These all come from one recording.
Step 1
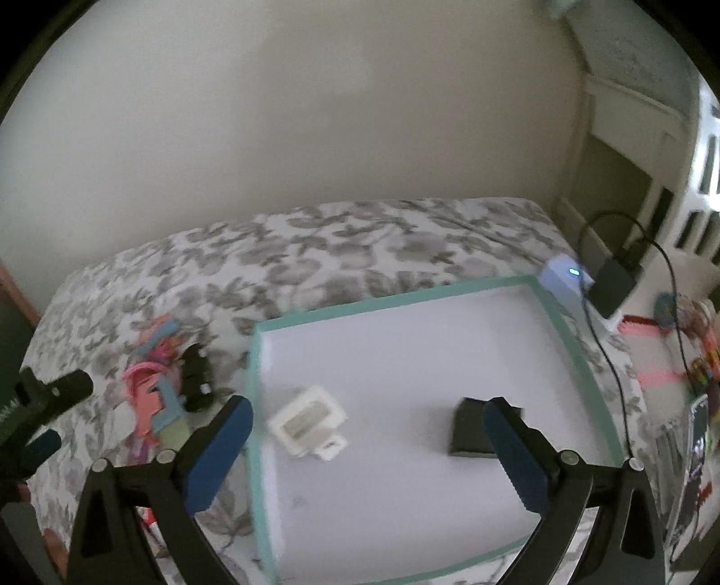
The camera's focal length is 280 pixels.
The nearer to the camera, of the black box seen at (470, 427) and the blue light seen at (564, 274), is the black box.
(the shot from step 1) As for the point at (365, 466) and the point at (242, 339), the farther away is the point at (242, 339).
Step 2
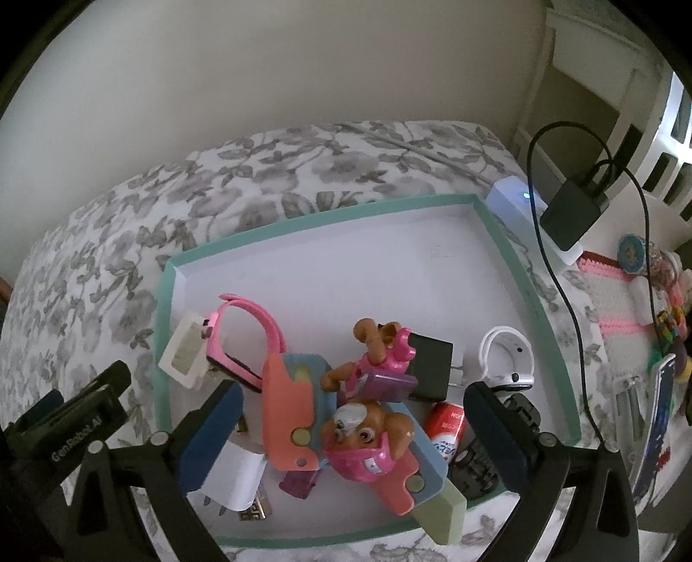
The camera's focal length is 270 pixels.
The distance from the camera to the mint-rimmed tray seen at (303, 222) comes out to 21.4cm.
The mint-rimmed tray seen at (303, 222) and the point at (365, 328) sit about 12.4cm from each other.
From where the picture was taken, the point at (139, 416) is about 16.9cm away.
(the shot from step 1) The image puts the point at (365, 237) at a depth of 36.4cm.
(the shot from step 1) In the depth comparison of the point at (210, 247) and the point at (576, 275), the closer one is the point at (576, 275).
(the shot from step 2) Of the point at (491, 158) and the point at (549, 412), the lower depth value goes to the point at (549, 412).
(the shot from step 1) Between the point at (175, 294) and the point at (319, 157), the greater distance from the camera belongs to the point at (319, 157).
